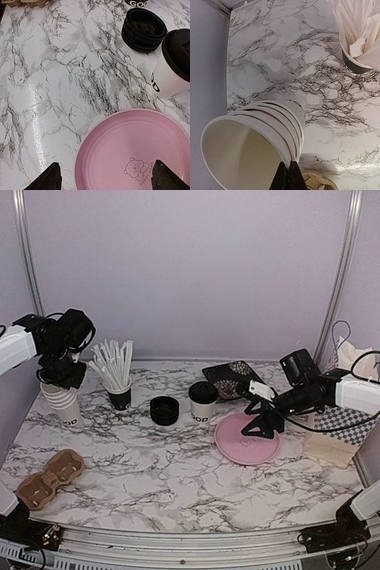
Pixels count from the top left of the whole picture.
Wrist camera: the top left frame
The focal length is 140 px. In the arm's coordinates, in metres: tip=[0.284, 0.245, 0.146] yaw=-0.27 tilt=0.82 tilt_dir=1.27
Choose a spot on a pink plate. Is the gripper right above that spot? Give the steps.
Pink plate: pixel (135, 153)
Where the gripper would land: (103, 159)
Error right in the picture: about 0.054 m
Error up in the picture: about 0.009 m
Picture right, in the arm's axes = (cos(yaw), sin(yaw)) = (cos(-0.27), sin(-0.27)) = (0.964, -0.267)
Picture up, in the arm's axes = (-sin(yaw), cos(yaw)) = (0.267, 0.964)
Move = error right * picture right + error up * picture up = 0.054 * (0.964, -0.267) + 0.009 * (0.267, 0.964) = (0.054, -0.006) m
Goal = tip + move = (0.284, 0.245) + (0.054, -0.006) = (0.338, 0.239) m
Distance to move = sqrt(0.054^2 + (-0.006)^2) = 0.054 m
Lined up (within 0.02 m)? 0.054 >= 0.02, so no
